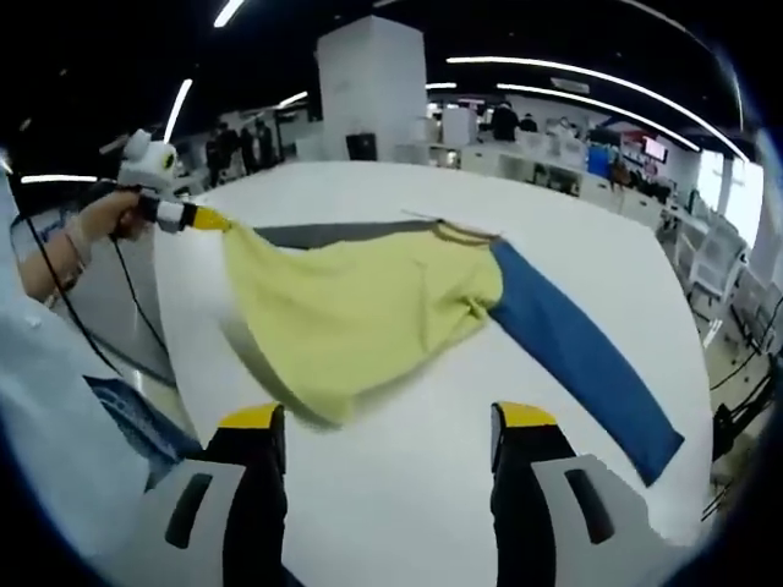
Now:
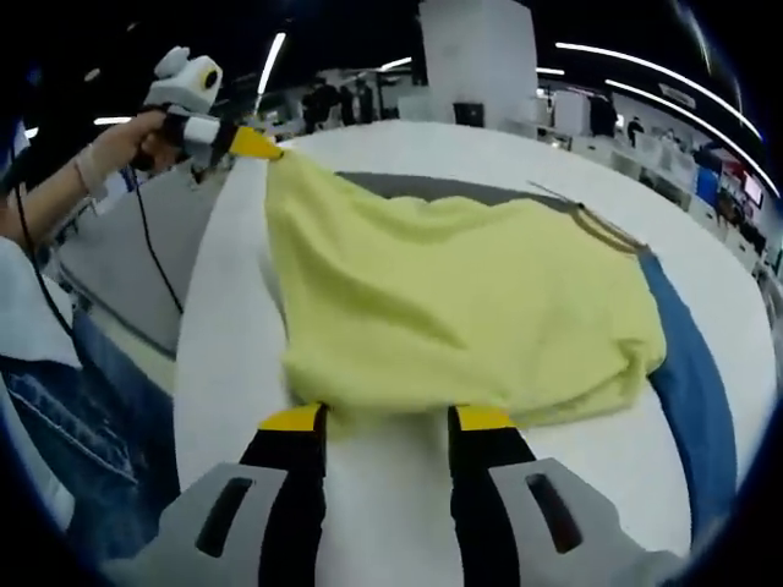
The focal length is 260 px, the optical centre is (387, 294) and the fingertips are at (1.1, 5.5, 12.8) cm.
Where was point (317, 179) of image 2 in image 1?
[257, 242]
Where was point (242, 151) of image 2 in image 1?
[202, 225]
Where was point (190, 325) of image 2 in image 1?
[179, 362]
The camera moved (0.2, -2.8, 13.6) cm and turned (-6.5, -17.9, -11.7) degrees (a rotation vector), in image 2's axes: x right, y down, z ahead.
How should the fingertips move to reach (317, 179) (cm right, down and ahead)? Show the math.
In image 1: (257, 242)
Lens distortion: too large to triangulate
Depth by eye ≈ 20.4 cm
Right of the camera ≈ -6.0 cm
Down from the camera ≈ -10.0 cm
From the fingertips = (right, down, depth) - fingertips = (-6.0, -10.0, 20.4) - (1.1, 5.5, 12.8) = (-7.1, -15.5, 7.6) cm
Between the fingers? no
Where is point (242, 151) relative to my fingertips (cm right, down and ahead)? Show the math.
In image 1: (202, 225)
Lens distortion: too large to triangulate
Depth by eye ≈ 17.9 cm
Right of the camera ≈ -12.8 cm
Down from the camera ≈ -12.8 cm
From the fingertips = (right, down, depth) - fingertips = (-12.8, -12.8, 17.9) - (1.1, 5.5, 12.8) = (-13.9, -18.3, 5.1) cm
Between the fingers? no
